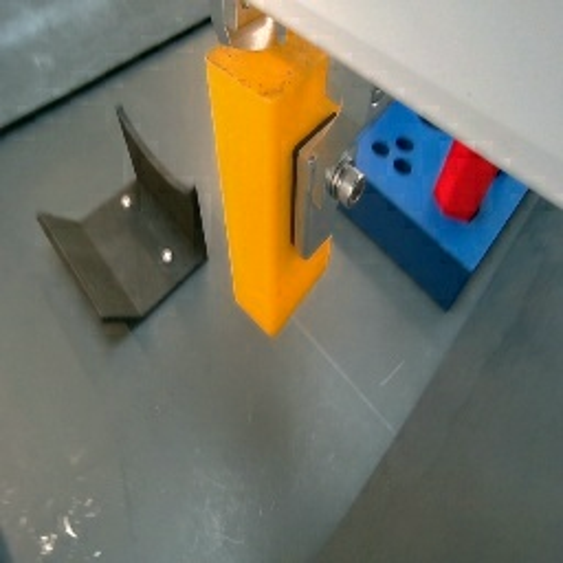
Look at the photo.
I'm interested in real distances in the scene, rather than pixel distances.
Input: Tell me the distance between the spot at <177, 467> and the spot at <205, 471>. Tell me briefly.
Output: Roughly 2.2 cm in a straight line.
Input: How far apart are the spot at <25, 86> and the spot at <38, 38> in real space, point to point? Tell me briefly.
Output: That's roughly 5.1 cm.
Input: Along the viewing direction, how far away is the spot at <282, 412>? Tell me briefly.
Output: Estimated at 27.9 cm.
